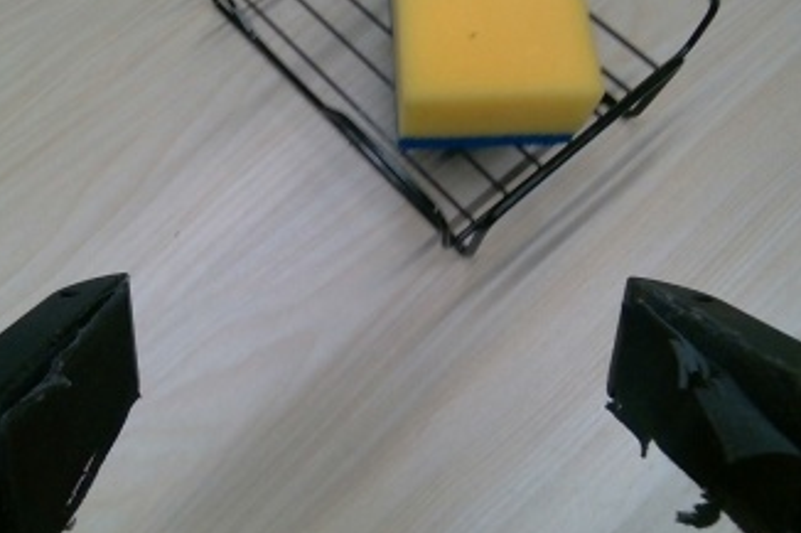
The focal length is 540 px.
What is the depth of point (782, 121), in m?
0.246
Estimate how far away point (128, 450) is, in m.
0.221
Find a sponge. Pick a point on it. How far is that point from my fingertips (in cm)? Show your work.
Where the fingertips would meet: pixel (370, 305), depth ≈ 11.4 cm
Sponge: pixel (500, 84), depth ≈ 18.6 cm
Forward = object depth - fingertip depth = 18.6 - 11.4 = 7.2 cm
Right of the fingertips ≈ 5.2 cm
Down from the fingertips ≈ -7.2 cm
Straight-line distance = √(forward² + right² + down²) = √(7.2² + 5.2² + (-7.2)²) = 11.4 cm
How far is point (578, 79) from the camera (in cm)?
18.4
